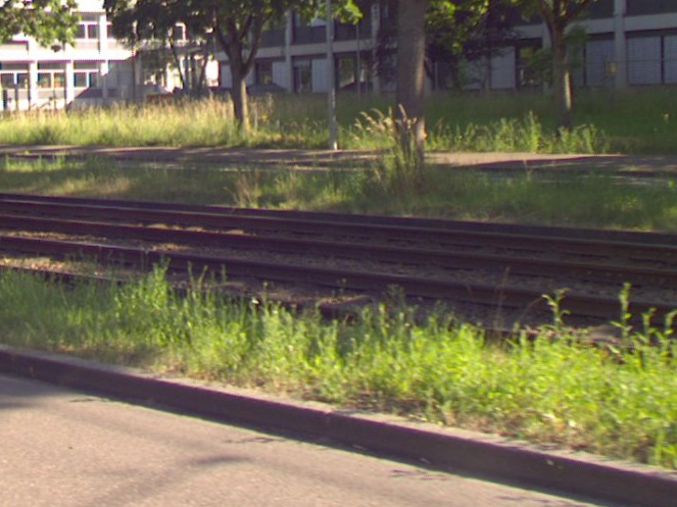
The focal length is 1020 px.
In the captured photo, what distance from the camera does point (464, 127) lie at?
3591 centimetres

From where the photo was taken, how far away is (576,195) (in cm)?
1490

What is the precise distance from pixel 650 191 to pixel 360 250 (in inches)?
213

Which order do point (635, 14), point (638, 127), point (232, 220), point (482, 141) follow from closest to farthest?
point (232, 220) < point (482, 141) < point (638, 127) < point (635, 14)

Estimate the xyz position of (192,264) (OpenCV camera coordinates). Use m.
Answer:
(-1.47, 0.13, 10.38)

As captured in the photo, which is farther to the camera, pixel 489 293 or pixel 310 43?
pixel 310 43

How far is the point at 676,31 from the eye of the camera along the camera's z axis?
4686cm

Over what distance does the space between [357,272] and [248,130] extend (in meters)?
23.2

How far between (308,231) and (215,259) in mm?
2279

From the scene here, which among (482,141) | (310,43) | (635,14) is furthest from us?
(310,43)

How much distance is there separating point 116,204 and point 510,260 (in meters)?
7.30

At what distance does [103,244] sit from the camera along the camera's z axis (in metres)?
12.1

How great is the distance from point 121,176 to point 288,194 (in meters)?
3.82

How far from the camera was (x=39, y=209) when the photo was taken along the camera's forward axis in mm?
15576

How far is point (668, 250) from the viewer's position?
36.9 ft

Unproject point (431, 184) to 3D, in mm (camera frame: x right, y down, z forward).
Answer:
(1238, -969, 14998)

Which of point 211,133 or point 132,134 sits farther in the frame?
point 132,134

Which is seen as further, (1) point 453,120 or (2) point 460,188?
(1) point 453,120

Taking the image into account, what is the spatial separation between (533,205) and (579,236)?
1.41 meters

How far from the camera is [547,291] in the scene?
372 inches

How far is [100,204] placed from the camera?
52.5ft

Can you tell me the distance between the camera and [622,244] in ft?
37.5

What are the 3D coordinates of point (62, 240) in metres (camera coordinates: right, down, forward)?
(-3.45, -0.12, 12.61)
